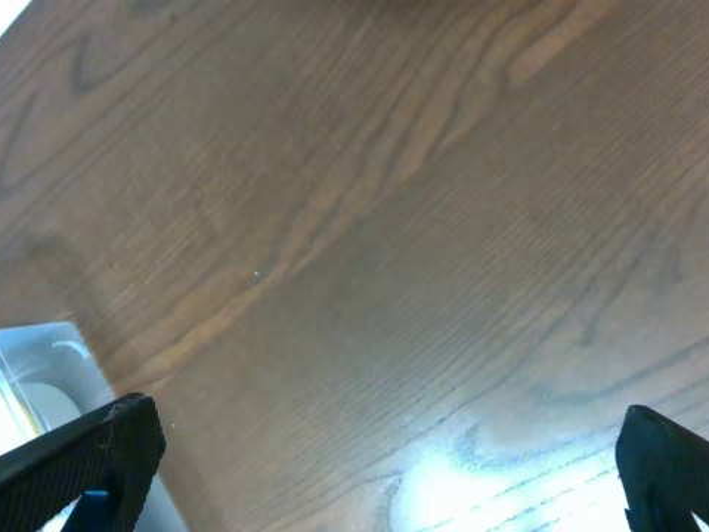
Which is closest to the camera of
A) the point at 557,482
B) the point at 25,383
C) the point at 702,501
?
the point at 702,501

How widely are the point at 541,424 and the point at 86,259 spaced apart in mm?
412

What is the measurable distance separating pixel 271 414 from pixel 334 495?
0.085 metres

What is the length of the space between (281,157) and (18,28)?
0.282 m

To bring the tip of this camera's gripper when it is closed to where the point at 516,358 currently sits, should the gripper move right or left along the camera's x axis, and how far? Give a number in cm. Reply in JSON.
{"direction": "right", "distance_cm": 11.6}

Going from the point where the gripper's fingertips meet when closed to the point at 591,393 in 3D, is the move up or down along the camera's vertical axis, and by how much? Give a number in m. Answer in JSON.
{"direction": "down", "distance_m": 0.059}

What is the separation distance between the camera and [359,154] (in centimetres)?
37.3

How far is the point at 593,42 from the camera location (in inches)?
12.79

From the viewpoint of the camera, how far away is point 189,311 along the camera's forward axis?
420 mm

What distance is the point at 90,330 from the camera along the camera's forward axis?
448mm

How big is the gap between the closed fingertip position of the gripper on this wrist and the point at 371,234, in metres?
0.286

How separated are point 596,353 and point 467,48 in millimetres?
243

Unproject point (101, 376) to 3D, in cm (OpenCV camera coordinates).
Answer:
(-22.9, 10.0, 44.8)

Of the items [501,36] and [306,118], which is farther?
[306,118]

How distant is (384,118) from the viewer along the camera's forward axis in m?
0.367

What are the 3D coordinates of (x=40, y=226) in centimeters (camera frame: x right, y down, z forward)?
(-28.8, -3.6, 45.5)

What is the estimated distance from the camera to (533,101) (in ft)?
1.108

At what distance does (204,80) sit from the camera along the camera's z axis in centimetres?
40.4

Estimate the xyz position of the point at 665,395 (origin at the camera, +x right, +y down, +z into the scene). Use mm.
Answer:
(221, 92, 325)

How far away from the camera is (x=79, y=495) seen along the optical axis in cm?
7.8

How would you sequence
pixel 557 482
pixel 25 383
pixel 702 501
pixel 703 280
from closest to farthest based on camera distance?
pixel 702 501
pixel 703 280
pixel 557 482
pixel 25 383

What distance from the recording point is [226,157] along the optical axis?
1.322ft

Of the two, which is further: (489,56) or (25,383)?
(25,383)

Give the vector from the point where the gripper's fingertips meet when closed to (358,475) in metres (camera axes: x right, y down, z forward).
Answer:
(-0.002, 0.135, 0.295)

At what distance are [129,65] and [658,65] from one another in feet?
1.371

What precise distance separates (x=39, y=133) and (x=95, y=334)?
19.0 cm

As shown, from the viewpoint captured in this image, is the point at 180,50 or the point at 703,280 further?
the point at 180,50
